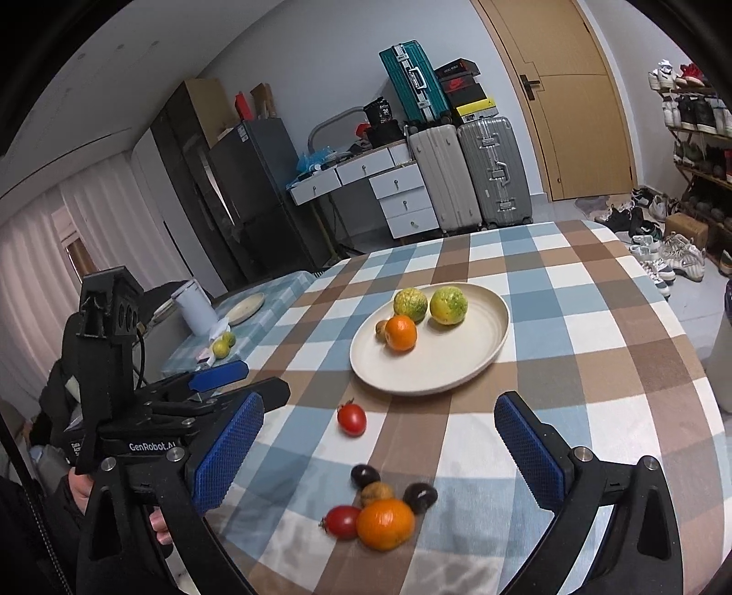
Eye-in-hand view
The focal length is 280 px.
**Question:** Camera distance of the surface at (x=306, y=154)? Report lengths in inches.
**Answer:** 82.1 in or so.

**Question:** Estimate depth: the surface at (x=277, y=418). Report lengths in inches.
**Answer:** Close to 12.9 in.

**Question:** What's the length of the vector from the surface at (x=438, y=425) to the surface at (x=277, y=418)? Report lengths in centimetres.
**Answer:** Straight line: 20.6 cm.

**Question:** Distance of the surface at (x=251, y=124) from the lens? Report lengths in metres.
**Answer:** Somewhere near 1.624 m.

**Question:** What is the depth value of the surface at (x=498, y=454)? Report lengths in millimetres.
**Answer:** The camera is 195 mm from the surface at (x=498, y=454).

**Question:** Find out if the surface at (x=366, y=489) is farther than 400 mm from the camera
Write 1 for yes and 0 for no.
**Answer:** 0

